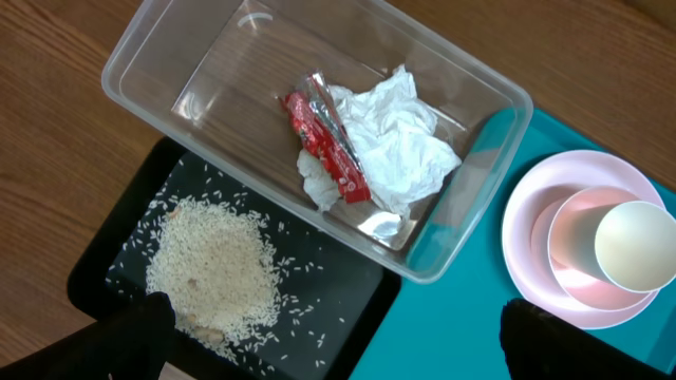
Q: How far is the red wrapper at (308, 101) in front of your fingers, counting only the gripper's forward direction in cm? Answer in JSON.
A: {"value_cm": 25.6}
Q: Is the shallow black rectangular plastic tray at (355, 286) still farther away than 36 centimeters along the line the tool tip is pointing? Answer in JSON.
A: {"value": false}
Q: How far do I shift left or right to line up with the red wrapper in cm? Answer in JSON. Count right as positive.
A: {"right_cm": -2.9}
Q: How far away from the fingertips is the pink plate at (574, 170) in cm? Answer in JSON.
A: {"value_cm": 38.2}
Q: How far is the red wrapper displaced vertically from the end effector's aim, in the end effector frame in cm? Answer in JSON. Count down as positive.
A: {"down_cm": -0.6}
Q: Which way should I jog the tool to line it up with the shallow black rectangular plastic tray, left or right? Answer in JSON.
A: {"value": "right"}
